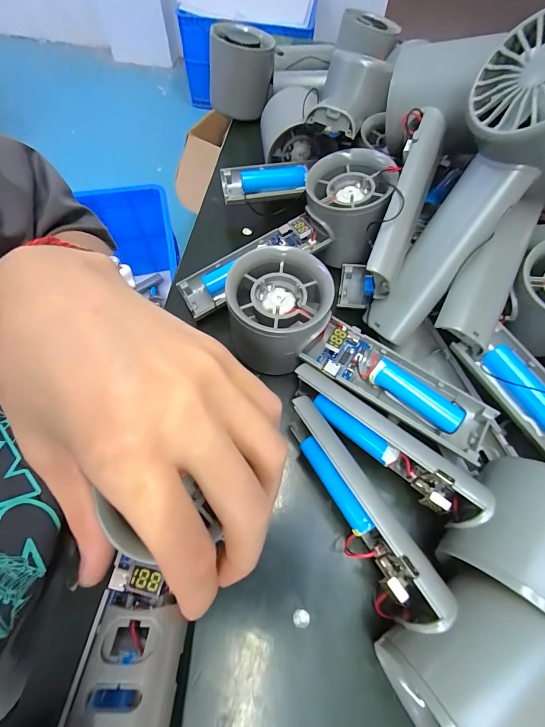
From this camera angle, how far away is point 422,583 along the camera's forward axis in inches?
5.16

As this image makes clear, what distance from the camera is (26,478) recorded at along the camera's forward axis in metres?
0.26

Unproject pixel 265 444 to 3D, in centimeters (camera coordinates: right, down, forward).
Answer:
(-0.3, 3.1, 12.8)

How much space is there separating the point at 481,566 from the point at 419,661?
0.135 ft

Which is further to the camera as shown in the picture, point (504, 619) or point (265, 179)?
point (265, 179)

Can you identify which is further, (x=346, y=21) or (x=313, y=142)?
(x=346, y=21)

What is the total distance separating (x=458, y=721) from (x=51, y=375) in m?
0.17

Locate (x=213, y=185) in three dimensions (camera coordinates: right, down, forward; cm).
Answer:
(-4.9, -14.7, 27.6)

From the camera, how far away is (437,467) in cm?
15.2

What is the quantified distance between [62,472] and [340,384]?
132 mm

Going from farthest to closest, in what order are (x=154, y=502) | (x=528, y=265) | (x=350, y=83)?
1. (x=350, y=83)
2. (x=528, y=265)
3. (x=154, y=502)

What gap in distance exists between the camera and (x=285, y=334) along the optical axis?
16.5 cm

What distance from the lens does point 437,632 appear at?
12.4 cm

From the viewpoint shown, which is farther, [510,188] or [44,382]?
[510,188]

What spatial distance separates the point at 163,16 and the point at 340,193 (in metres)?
1.93

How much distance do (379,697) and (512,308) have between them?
0.698ft

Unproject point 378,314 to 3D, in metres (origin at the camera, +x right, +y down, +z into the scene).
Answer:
(0.066, -0.030, 0.206)

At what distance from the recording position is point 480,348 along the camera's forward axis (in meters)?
0.18

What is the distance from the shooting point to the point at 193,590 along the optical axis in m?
0.11

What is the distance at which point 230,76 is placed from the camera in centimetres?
31.6

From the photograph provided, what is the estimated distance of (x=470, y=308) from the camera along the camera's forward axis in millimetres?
185

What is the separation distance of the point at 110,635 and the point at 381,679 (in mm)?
120

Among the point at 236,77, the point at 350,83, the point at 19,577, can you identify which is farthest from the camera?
the point at 236,77
